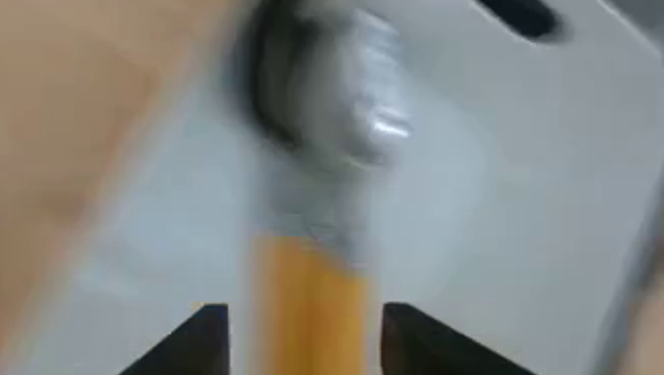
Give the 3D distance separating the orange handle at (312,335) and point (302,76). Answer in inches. 3.5 inches
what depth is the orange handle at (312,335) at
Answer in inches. 9.1 inches
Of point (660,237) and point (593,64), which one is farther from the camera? point (660,237)
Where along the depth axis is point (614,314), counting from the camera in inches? 8.0 inches
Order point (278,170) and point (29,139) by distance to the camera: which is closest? point (29,139)
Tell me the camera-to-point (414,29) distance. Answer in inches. 8.7 inches
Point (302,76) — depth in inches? 8.7 inches
